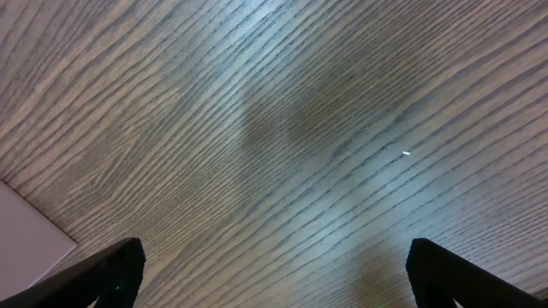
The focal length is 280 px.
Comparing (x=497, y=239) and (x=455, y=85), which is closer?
(x=455, y=85)

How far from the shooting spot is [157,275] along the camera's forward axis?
0.252m

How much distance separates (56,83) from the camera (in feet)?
0.643

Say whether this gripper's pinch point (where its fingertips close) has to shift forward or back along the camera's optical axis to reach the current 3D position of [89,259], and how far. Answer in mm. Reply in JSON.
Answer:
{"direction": "back", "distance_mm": 20}

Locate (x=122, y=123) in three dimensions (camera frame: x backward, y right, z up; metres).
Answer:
(-0.202, -0.109, 0.021)

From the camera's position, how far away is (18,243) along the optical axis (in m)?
0.254

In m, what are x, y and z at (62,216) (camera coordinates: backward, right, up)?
(-0.239, -0.181, -0.056)

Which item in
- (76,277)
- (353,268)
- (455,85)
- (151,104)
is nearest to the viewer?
(76,277)

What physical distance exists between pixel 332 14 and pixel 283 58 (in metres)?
0.038

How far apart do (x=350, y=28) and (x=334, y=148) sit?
76 mm

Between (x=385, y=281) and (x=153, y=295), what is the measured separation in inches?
8.32

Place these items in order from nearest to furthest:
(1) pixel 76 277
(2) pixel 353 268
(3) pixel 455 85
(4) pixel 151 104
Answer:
1. (1) pixel 76 277
2. (3) pixel 455 85
3. (4) pixel 151 104
4. (2) pixel 353 268

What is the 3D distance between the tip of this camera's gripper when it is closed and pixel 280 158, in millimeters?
109

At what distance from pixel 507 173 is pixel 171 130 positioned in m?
0.234

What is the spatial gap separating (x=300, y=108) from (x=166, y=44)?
0.317ft

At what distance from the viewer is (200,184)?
0.700 feet

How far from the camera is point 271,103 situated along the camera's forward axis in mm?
186

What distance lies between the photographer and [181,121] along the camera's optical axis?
0.196 metres

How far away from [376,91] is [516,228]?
0.148 metres

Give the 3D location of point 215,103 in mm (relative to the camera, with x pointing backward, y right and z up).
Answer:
(-189, -38, 34)

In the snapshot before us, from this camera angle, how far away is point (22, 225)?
246mm

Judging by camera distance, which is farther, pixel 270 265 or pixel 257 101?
pixel 270 265

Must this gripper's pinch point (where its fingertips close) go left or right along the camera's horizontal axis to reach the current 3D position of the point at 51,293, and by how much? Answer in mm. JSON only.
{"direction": "left", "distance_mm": 47}

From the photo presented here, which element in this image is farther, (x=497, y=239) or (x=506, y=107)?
(x=497, y=239)

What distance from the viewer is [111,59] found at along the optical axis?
0.186m

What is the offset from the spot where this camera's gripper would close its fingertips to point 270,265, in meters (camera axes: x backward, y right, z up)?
(-0.140, -0.001, -0.061)

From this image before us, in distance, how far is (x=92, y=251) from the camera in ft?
0.820
